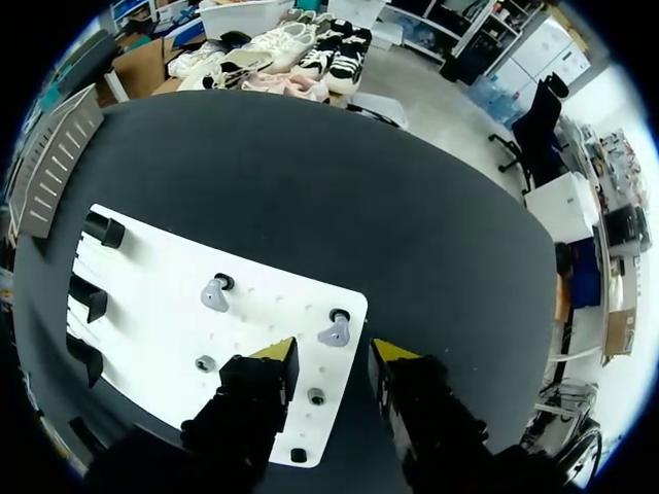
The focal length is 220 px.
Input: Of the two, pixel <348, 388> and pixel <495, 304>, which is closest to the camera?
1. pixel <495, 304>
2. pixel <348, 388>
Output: 2
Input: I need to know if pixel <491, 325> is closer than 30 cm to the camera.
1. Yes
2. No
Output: 1
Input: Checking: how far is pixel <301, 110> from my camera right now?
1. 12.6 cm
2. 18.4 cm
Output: 2
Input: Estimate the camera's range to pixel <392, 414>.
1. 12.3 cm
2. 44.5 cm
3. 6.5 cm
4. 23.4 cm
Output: 3
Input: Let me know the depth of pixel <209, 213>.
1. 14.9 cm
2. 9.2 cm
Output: 1
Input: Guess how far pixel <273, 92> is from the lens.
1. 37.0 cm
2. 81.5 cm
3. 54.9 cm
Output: 1
